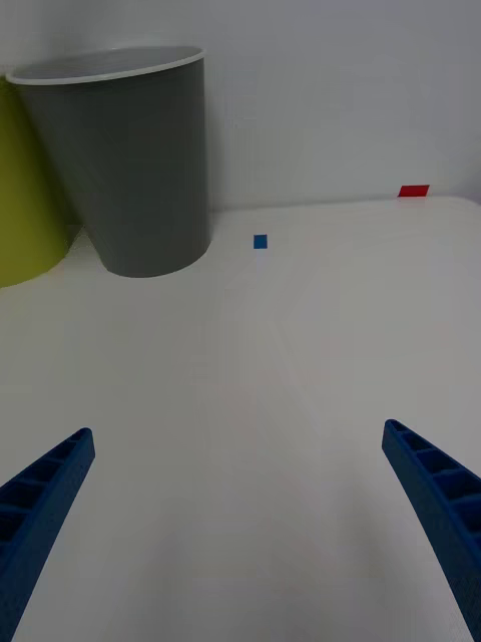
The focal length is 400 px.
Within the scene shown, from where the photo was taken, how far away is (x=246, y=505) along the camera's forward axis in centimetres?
28.6

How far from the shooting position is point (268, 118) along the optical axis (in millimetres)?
543

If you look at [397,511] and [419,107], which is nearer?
[397,511]

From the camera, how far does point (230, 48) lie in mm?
487

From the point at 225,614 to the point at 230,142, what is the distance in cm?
55.3

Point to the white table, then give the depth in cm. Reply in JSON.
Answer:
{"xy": [300, 401], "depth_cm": 34.6}

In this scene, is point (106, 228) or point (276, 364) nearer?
point (276, 364)

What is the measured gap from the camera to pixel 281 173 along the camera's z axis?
0.599 m

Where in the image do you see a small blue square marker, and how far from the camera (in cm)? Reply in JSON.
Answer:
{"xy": [261, 241], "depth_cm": 56.0}

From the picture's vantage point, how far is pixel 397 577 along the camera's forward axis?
23.8 cm

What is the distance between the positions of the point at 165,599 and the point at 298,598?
85 mm

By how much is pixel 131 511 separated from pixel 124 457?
0.047 meters

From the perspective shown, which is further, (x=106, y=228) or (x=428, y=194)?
(x=428, y=194)

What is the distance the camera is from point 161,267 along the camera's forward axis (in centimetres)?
51.9

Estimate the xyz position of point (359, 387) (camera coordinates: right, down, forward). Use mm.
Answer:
(108, 56, 347)

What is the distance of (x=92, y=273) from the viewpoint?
1.809 ft

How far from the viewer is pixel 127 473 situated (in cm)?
31.8

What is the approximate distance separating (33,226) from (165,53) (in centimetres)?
28.2

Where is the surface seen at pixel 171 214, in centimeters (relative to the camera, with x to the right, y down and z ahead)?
(-7.8, -13.3, 47.7)

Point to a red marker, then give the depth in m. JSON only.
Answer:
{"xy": [412, 190], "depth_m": 0.599}
